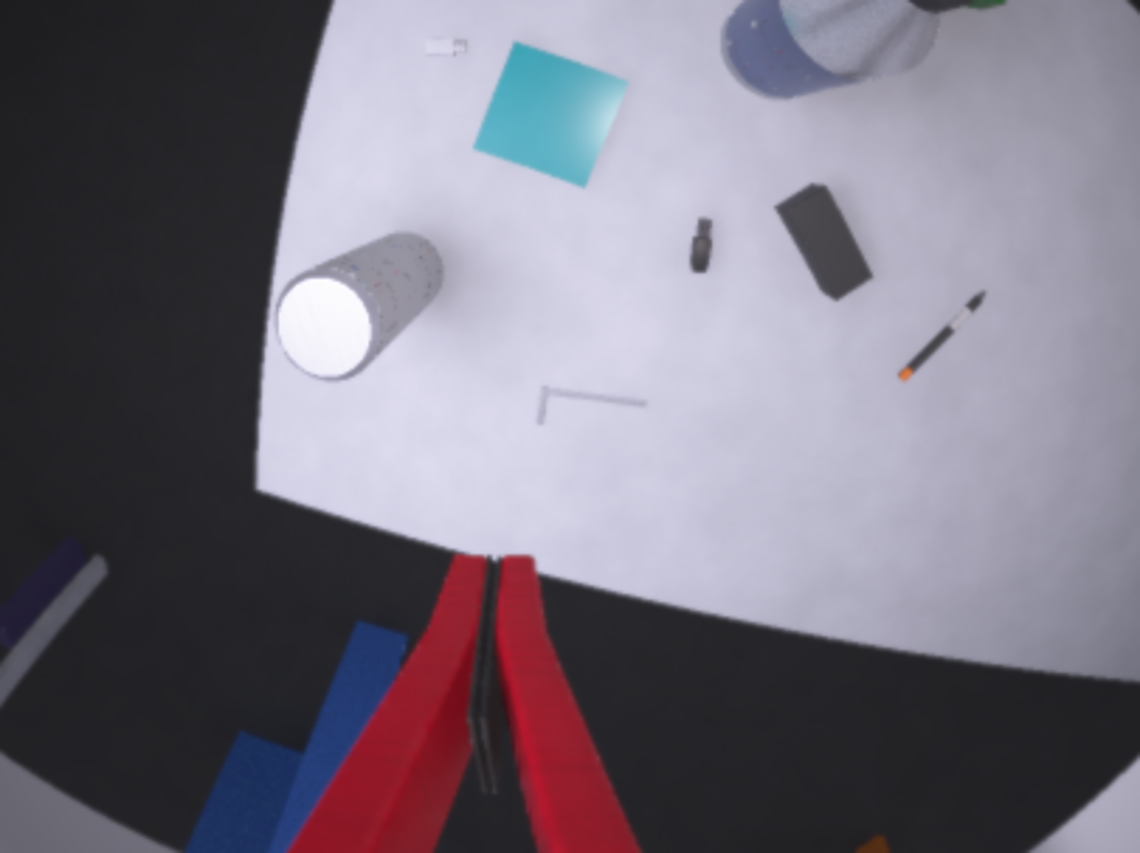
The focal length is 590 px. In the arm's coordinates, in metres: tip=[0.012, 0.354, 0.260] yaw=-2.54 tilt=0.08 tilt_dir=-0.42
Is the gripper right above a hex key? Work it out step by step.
Hex key: at (581, 395)
Going straight down, the gripper lands at: (555, 284)
Offset right in the image: about 0.017 m
Offset up in the image: about -0.075 m
Image right, in the arm's axes = (cos(yaw), sin(yaw)) = (cos(-2.54), sin(-2.54)) = (-0.824, -0.566)
Image up, in the arm's axes = (-sin(yaw), cos(yaw)) = (0.566, -0.824)
Move = offset right * image right + offset up * image up = 0.017 * (-0.824, -0.566) + (-0.075) * (0.566, -0.824) = (-0.056, 0.052) m
Target = tip + move = (0.012, 0.354) + (-0.056, 0.052) = (-0.044, 0.406) m
Length of the move = sqrt((-0.056)^2 + 0.052^2) = 0.076 m
Lined up (within 0.02 m)? 0.076 >= 0.02, so no
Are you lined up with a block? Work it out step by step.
Block: at (826, 240)
Going straight down, the gripper lands at: (555, 284)
Offset right in the image: about 0.162 m
Offset up in the image: about 0.040 m
Image right, in the arm's axes = (cos(yaw), sin(yaw)) = (cos(-2.54), sin(-2.54)) = (-0.824, -0.566)
Image up, in the arm's axes = (-sin(yaw), cos(yaw)) = (0.566, -0.824)
Move = offset right * image right + offset up * image up = 0.162 * (-0.824, -0.566) + 0.040 * (0.566, -0.824) = (-0.111, -0.125) m
Target = tip + move = (0.012, 0.354) + (-0.111, -0.125) = (-0.099, 0.229) m
Length of the move = sqrt((-0.111)^2 + (-0.125)^2) = 0.167 m
Lined up (within 0.02 m)? 0.167 >= 0.02, so no
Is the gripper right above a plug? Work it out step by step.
Plug: at (702, 246)
Going straight down, the gripper lands at: (555, 284)
Offset right in the image: about 0.088 m
Offset up in the image: about 0.028 m
Image right, in the arm's axes = (cos(yaw), sin(yaw)) = (cos(-2.54), sin(-2.54)) = (-0.824, -0.566)
Image up, in the arm's axes = (-sin(yaw), cos(yaw)) = (0.566, -0.824)
Move = offset right * image right + offset up * image up = 0.088 * (-0.824, -0.566) + 0.028 * (0.566, -0.824) = (-0.057, -0.073) m
Target = tip + move = (0.012, 0.354) + (-0.057, -0.073) = (-0.045, 0.281) m
Length of the move = sqrt((-0.057)^2 + (-0.073)^2) = 0.093 m
Lined up (within 0.02 m)? 0.093 >= 0.02, so no
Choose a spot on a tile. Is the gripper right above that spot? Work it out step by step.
Tile: at (550, 114)
Going straight down, the gripper lands at: (555, 284)
Offset right in the image: about -0.003 m
Offset up in the image: about 0.107 m
Image right, in the arm's axes = (cos(yaw), sin(yaw)) = (cos(-2.54), sin(-2.54)) = (-0.824, -0.566)
Image up, in the arm's axes = (-sin(yaw), cos(yaw)) = (0.566, -0.824)
Move = offset right * image right + offset up * image up = -0.003 * (-0.824, -0.566) + 0.107 * (0.566, -0.824) = (0.063, -0.086) m
Target = tip + move = (0.012, 0.354) + (0.063, -0.086) = (0.075, 0.268) m
Length of the move = sqrt(0.063^2 + (-0.086)^2) = 0.107 m
Lined up (within 0.02 m)? 0.107 >= 0.02, so no
